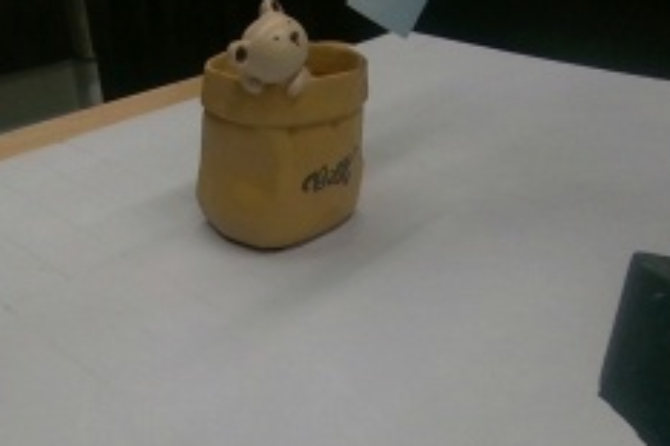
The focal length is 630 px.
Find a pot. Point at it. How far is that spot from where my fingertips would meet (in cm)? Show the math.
Where the fingertips would meet: pixel (293, 284), depth: about 10.8 cm
Pot: pixel (283, 151), depth: about 27.0 cm
Forward = object depth - fingertip depth = 27.0 - 10.8 = 16.2 cm
Right of the fingertips: about 0.3 cm
Down from the fingertips: about -6.5 cm
Distance = sqrt(forward^2 + right^2 + down^2) = sqrt(16.2^2 + 0.3^2 + (-6.5)^2) = 17.5 cm
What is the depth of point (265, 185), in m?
0.278
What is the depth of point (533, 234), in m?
0.310
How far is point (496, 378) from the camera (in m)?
0.226
